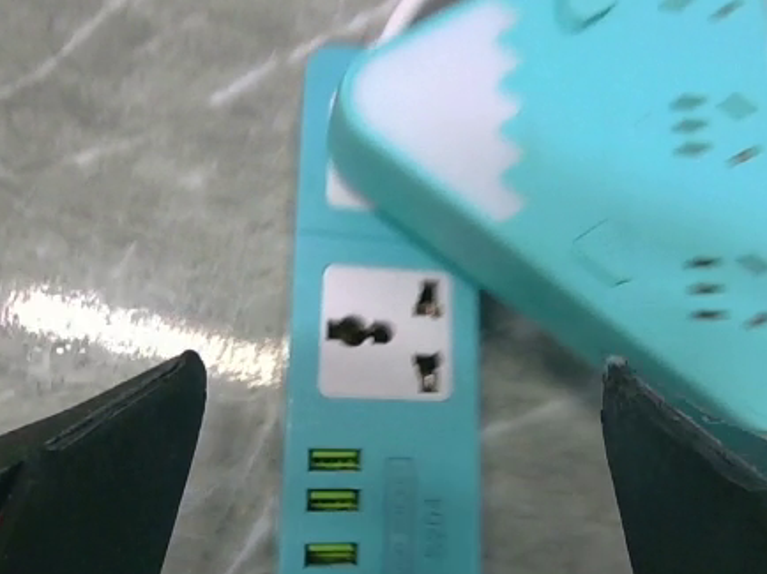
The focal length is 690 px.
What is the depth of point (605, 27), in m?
0.17
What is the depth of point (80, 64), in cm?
21.0
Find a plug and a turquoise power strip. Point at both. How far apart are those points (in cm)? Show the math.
Plug: at (386, 317), depth ≈ 17.7 cm
Turquoise power strip: at (382, 467), depth ≈ 16.9 cm
Offset across the image ≈ 3.6 cm
Depth offset = 17.7 − 16.9 = 0.8 cm
Distance = √(offset across the image² + depth offset²) = √(3.6² + 0.8²) = 3.7 cm
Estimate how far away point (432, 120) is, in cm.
15.7
